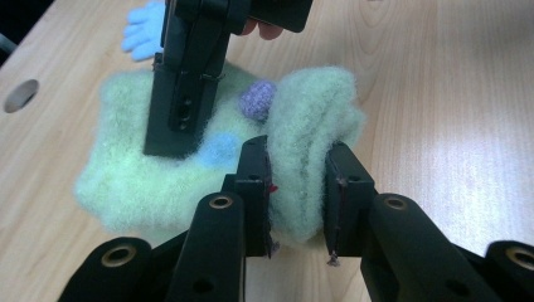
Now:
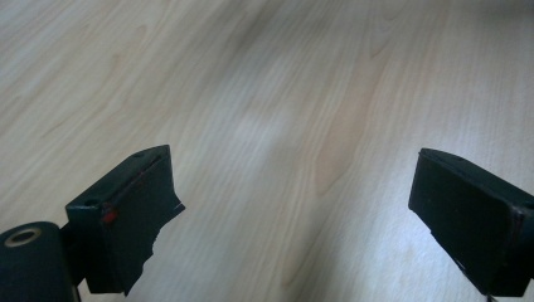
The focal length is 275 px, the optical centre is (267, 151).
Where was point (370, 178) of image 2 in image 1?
hidden
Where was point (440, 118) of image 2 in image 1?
[462, 167]
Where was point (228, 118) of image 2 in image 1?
hidden
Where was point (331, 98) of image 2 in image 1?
hidden
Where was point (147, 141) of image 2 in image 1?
hidden
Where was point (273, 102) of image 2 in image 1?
hidden
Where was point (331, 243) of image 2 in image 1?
out of view
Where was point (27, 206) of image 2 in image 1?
out of view
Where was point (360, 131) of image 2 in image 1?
hidden
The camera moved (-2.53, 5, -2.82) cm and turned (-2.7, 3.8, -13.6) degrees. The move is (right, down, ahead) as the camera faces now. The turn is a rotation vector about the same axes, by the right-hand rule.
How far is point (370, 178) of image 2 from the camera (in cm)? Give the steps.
Same point in image 1: hidden, so can't triangulate
Depth by eye ≈ 17.9 cm
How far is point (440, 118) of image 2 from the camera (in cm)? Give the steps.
Same point in image 1: (462, 167)
Lens distortion: small
Without the rotation = (462, 167) rotated by (2.7, -3.8, 13.6) degrees = (428, 195)
Shift in y = 195 − 118 = 77 px
Pixels from centre = 195 − 151 = 44 px
Depth = (focal length × move down − pixels from centre × move ahead) ÷ shift = (275 × 5 − 44 × (-2.82)) ÷ 77 = (1375 − (-124.08)) ÷ 77 = 1499.08 ÷ 77 = 19.5 cm
